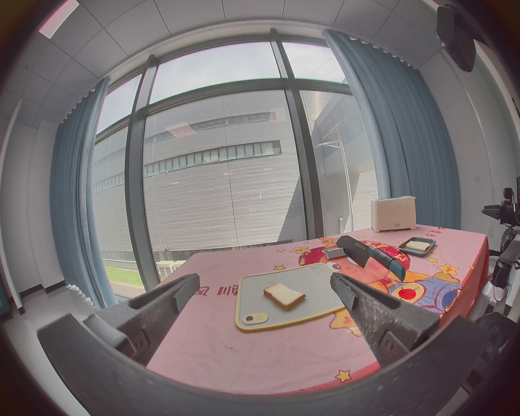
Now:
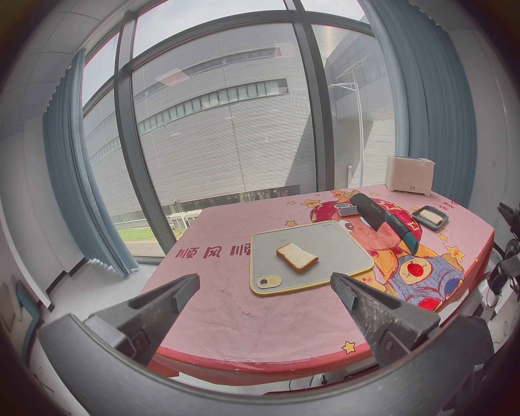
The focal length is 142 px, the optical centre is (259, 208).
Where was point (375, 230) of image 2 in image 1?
[363, 266]
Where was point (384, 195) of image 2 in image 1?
[370, 236]
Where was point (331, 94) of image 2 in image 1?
[319, 153]
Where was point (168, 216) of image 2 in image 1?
[156, 262]
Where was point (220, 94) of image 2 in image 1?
[221, 151]
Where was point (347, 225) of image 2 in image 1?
[334, 266]
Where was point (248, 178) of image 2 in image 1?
[241, 232]
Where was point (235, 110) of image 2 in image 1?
[232, 167]
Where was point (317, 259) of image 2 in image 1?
[304, 296]
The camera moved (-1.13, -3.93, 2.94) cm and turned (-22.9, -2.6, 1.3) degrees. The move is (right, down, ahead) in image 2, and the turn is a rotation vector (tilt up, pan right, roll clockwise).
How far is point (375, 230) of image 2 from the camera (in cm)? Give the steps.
Match in image 1: (363, 266)
Lens distortion: too large to triangulate
Depth by eye ~ 31.8 cm
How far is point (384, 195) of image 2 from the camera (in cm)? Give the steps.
Match in image 1: (370, 236)
Lens distortion: too large to triangulate
Depth by eye ~ 50.0 cm
